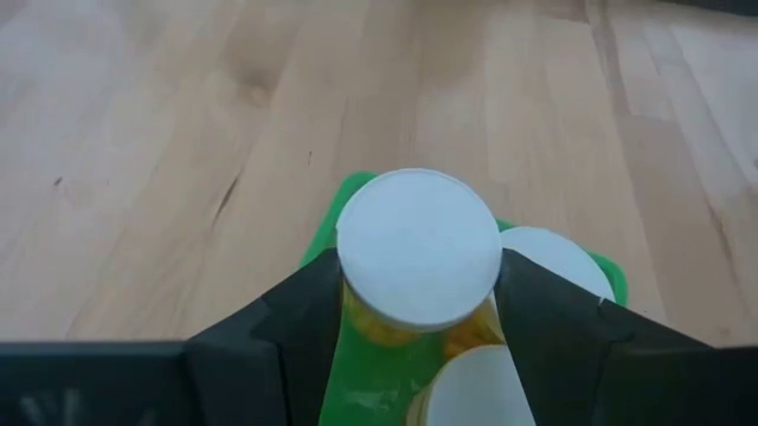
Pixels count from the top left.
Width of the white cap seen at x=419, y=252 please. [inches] 1.8 inches
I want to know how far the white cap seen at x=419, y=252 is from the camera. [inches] 4.0 inches
